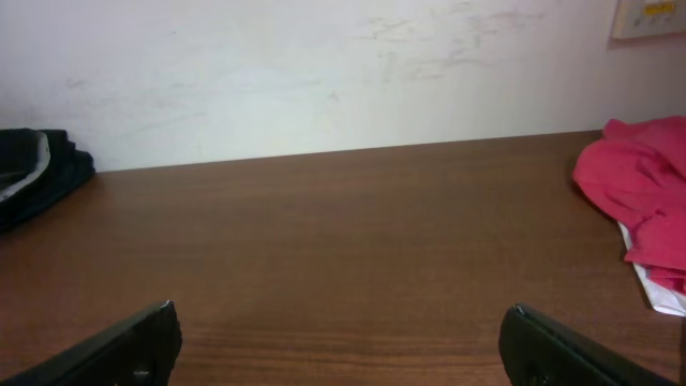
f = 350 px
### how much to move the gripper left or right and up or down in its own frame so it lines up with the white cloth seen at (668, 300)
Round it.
right by 0.26 metres / down by 0.12 metres

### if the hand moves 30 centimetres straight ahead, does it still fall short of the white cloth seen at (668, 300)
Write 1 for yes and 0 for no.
0

